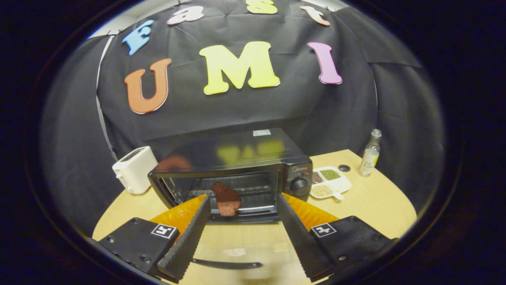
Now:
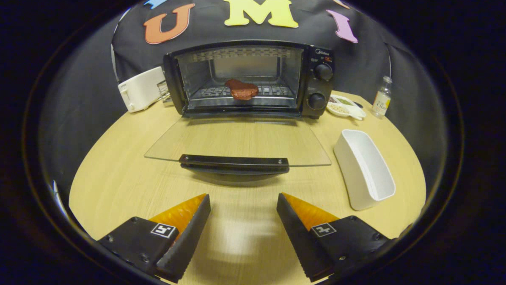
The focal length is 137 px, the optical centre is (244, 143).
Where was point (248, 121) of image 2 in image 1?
[236, 224]
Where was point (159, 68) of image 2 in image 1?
[148, 150]
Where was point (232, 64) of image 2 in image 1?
hidden
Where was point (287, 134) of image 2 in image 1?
[269, 236]
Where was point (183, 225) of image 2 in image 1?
on the gripper
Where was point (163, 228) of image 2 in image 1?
on the gripper
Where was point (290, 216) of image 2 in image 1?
on the gripper
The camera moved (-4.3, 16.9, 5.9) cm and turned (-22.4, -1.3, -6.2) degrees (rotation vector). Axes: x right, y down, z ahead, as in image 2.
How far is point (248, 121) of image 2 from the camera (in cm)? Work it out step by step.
In image 1: (236, 224)
Lens distortion: too large to triangulate
Depth ≈ 31.1 cm
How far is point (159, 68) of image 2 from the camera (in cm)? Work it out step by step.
In image 1: (148, 150)
Lens distortion: too large to triangulate
Depth ≈ 42.0 cm
